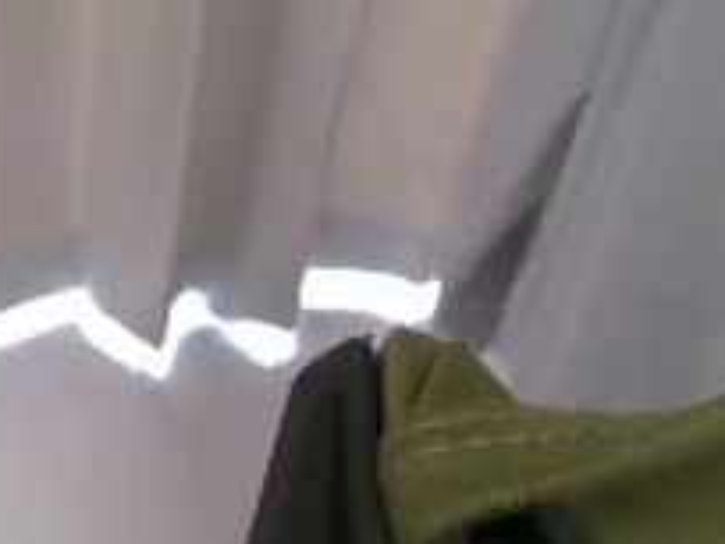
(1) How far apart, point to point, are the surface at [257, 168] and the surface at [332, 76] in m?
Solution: 0.13
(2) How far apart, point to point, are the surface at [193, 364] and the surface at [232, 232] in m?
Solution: 0.16
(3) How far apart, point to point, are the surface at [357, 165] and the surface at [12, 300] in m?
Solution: 0.43
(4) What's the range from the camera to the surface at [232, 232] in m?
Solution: 1.33
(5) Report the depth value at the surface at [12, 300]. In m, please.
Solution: 1.28
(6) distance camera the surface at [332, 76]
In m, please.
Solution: 1.24
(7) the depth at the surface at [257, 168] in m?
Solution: 1.28
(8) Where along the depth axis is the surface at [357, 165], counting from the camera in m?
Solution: 1.39
